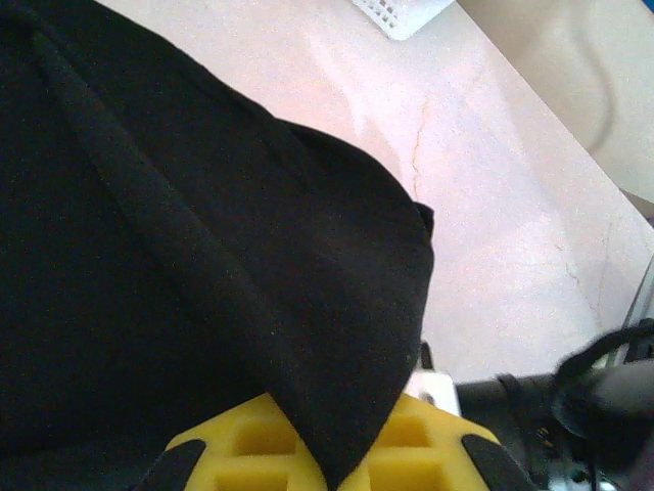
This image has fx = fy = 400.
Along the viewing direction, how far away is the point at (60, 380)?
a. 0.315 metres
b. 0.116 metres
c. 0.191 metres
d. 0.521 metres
c. 0.191 metres
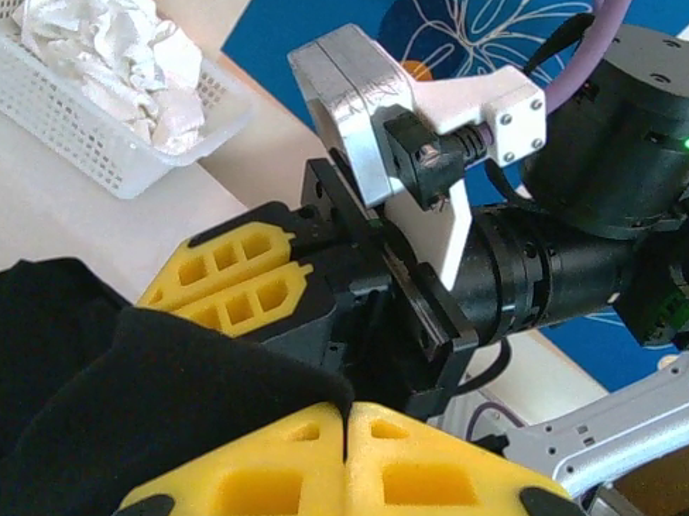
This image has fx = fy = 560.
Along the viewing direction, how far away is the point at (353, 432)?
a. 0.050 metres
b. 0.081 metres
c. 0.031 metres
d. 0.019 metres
b. 0.081 metres
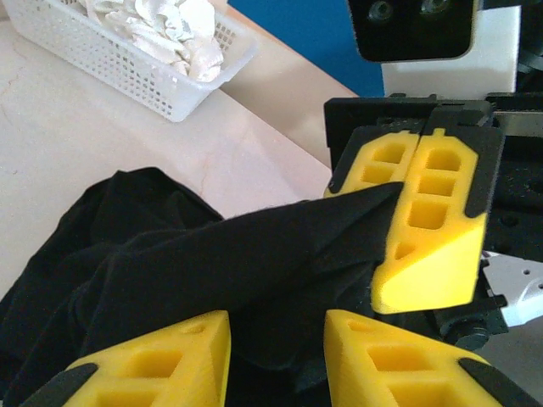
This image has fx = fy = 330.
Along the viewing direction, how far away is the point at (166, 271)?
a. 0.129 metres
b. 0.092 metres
b. 0.092 metres
